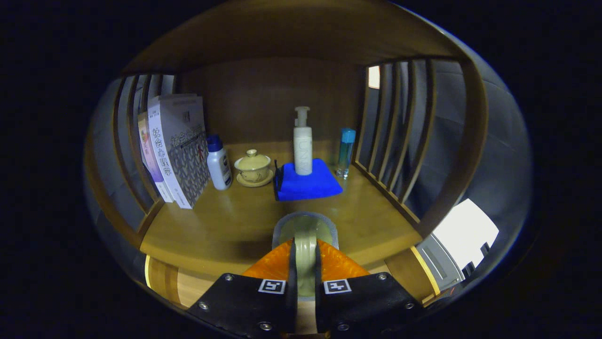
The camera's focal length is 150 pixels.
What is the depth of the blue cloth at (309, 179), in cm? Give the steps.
True size: about 12.2 cm
Opposite edges: (281, 184), (333, 175)
Size in the image = sqrt((333 - 281)^2 + (184 - 175)^2) = 53 px
Distance = focal length * true size / size in the image = 150 * 12.2 / 53 = 34.5 cm
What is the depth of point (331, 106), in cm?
37.3
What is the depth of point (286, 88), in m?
0.325
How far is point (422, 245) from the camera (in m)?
0.191
